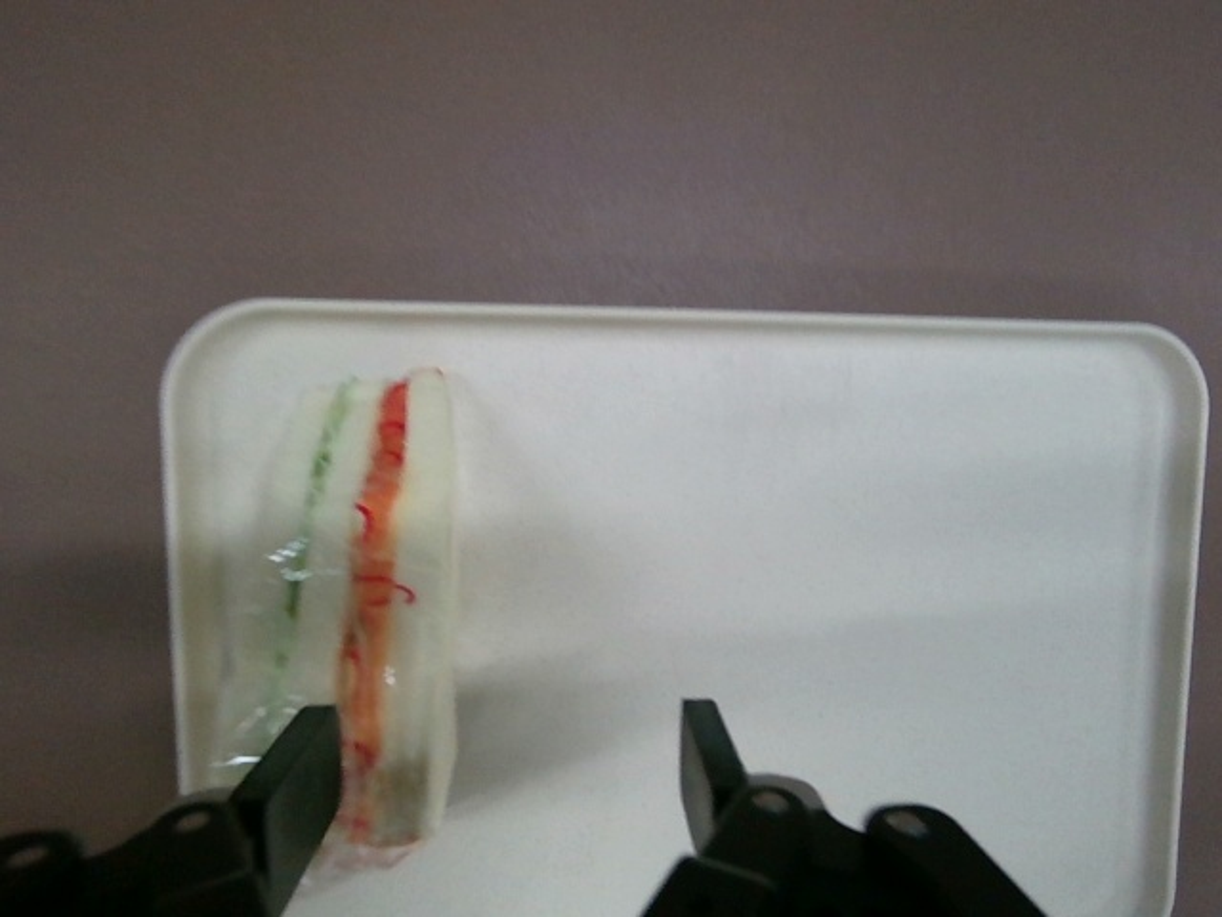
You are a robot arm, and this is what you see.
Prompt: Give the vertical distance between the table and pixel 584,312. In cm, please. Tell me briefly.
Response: It's 0.0 cm up.

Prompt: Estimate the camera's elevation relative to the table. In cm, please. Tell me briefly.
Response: It's 26.0 cm up.

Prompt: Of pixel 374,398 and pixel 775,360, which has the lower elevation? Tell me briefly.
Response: Pixel 775,360 is lower.

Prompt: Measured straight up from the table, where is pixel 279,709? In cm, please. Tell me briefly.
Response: Its height is 5.3 cm.

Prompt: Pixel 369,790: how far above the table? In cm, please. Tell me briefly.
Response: It's 7.9 cm up.

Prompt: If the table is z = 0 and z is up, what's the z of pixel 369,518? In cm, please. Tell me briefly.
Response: Its height is 5.4 cm.

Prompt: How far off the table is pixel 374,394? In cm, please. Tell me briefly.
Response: It's 1.9 cm up.

